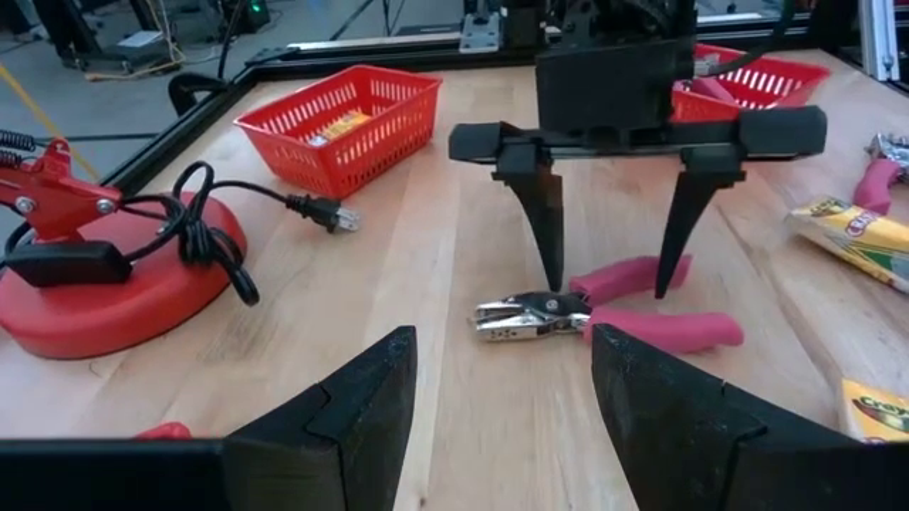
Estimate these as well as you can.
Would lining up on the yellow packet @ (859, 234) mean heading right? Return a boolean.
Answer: true
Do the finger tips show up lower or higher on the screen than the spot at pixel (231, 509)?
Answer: higher
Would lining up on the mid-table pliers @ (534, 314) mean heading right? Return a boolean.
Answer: true
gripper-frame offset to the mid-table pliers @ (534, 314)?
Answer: 32 millimetres right, then 61 millimetres down, then 136 millimetres forward
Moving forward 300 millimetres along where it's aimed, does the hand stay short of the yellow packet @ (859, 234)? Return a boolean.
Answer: false
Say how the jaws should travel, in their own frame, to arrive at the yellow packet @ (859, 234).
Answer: 225 millimetres right, then 21 millimetres down, then 161 millimetres forward
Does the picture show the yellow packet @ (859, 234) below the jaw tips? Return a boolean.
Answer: false
